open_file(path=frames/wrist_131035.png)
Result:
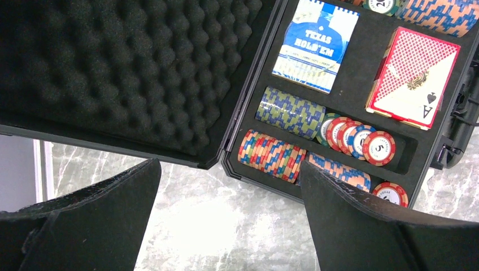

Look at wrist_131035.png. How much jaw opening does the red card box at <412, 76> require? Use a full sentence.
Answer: In reality, the red card box at <412, 76> is 6.7 cm wide.
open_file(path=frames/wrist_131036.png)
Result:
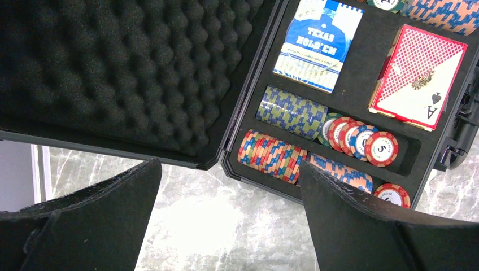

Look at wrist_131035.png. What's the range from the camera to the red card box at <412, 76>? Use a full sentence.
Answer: The range from the camera to the red card box at <412, 76> is 24.8 cm.
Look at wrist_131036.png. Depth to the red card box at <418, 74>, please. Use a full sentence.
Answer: The image puts the red card box at <418, 74> at a depth of 24.2 cm.
